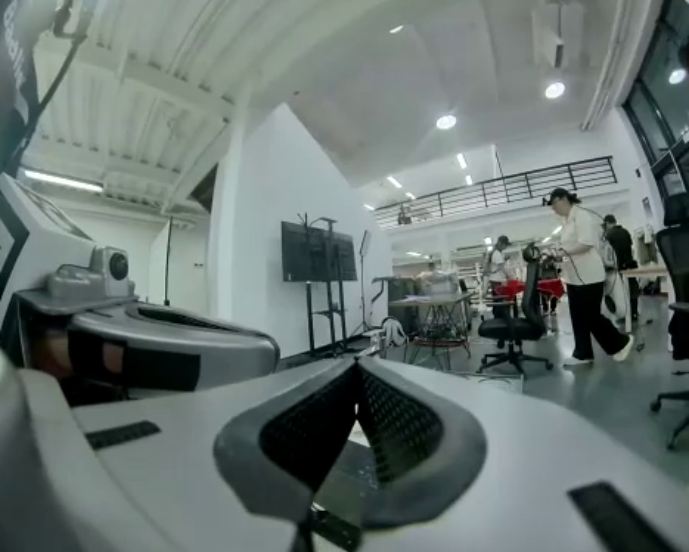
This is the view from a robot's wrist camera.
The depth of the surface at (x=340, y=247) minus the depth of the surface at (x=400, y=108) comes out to -1.71 m.
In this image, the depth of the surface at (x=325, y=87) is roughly 4.07 m.
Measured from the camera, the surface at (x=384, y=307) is 3.68 m away.
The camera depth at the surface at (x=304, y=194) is 2.95 m.
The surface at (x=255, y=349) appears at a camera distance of 0.11 m.
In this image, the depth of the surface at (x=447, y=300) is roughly 1.71 m.
